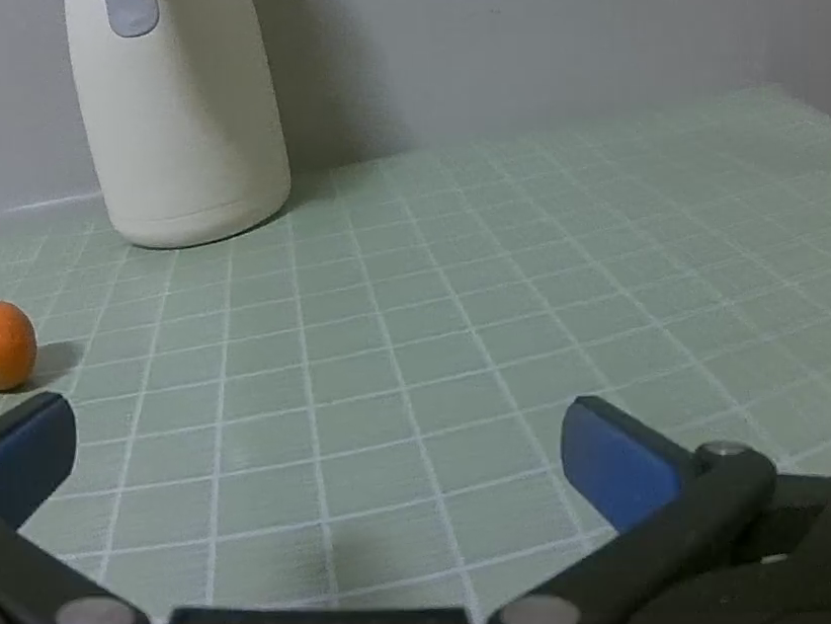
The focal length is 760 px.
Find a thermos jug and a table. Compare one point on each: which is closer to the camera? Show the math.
Thermos jug: at (178, 63), depth ≈ 43.7 cm
Table: at (543, 265), depth ≈ 36.9 cm
Comparison: 36.9 < 43.7
Closer to the camera: table
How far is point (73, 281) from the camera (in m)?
0.463
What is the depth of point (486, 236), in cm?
41.7
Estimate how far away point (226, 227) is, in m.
0.478
